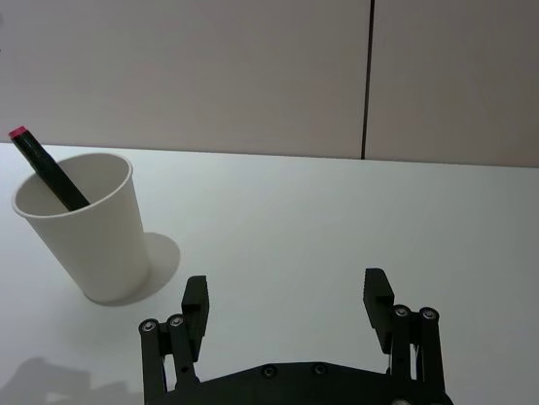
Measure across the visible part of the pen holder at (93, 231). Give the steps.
True size ≈ 7.9 cm
Edges: (55, 257), (134, 191)
Size in pixels = √((134 - 55)² + (257 - 191)²) = 103 px
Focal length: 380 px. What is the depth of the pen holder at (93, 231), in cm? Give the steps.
Depth = focal length × true size / size in pixels = 380 × 7.9 / 103 = 29.1 cm
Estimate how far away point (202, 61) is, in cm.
46.2
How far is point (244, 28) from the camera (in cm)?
42.9
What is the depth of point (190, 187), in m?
0.477
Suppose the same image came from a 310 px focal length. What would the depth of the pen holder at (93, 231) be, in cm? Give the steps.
Depth = focal length × true size / size in pixels = 310 × 7.9 / 103 = 23.8 cm
